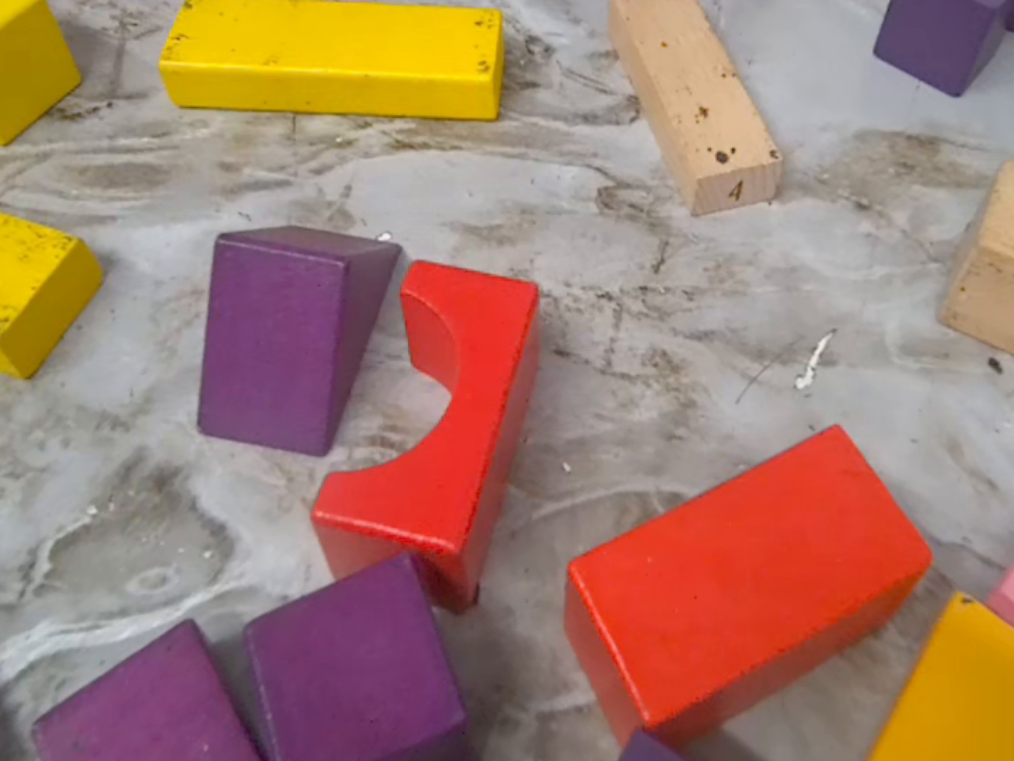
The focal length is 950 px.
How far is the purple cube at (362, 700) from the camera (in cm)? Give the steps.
True size ~ 3.0 cm
Edge pixels: (260, 736), (452, 669)
Apparent size = sqrt((452 - 260)**2 + (736 - 669)**2) = 203 px
Distance = focal length * true size / apparent size = 950 * 3.0 / 203 = 14.0 cm
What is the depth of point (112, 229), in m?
0.236
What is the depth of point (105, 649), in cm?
17.8
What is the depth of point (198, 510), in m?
0.195
